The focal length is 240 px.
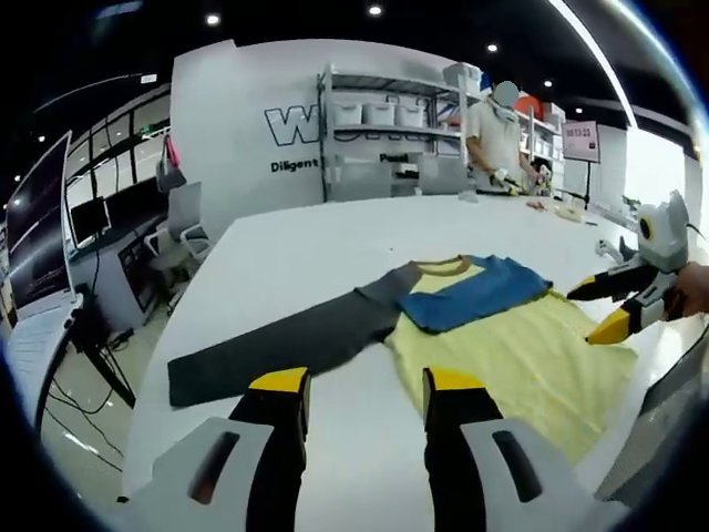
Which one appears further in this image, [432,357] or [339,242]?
[339,242]

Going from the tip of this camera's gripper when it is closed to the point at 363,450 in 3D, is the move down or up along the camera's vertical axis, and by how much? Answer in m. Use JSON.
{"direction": "down", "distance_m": 0.110}

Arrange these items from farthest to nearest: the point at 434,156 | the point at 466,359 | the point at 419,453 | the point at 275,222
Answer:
the point at 434,156 > the point at 275,222 > the point at 466,359 > the point at 419,453

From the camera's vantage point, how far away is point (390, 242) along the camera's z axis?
0.584 metres

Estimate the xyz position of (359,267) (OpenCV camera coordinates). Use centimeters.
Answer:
(-0.2, 0.4, 46.6)

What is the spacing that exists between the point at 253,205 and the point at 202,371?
2.489 metres

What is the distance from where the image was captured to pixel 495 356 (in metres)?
0.238

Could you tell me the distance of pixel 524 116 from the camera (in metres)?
2.342

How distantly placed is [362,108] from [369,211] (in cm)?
164.9

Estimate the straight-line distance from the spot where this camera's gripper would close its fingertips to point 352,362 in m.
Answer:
0.144

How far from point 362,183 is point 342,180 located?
0.583 ft

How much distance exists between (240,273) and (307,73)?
104.47 inches

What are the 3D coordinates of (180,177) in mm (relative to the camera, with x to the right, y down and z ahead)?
(-1765, -857, 1685)

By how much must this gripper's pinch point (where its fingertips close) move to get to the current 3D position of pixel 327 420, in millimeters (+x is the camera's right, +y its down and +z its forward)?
(-29, 97, 63)

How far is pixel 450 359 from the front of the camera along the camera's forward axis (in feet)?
0.802

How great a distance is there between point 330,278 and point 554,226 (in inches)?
36.56

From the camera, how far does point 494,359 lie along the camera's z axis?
23.4cm

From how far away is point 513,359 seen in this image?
227 mm

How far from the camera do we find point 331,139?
6.005 feet

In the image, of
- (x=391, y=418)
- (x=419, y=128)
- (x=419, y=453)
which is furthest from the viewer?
(x=419, y=128)

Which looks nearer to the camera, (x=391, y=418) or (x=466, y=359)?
(x=391, y=418)

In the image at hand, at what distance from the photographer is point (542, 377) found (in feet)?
0.628

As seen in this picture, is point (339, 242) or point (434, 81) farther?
point (434, 81)

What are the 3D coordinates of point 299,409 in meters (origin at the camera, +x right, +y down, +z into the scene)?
(-0.023, 0.054, 0.075)

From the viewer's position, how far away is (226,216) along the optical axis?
7.448 feet

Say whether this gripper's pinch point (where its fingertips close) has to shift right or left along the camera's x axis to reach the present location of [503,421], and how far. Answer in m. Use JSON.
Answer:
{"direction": "right", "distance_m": 0.050}

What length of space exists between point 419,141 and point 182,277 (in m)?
3.147
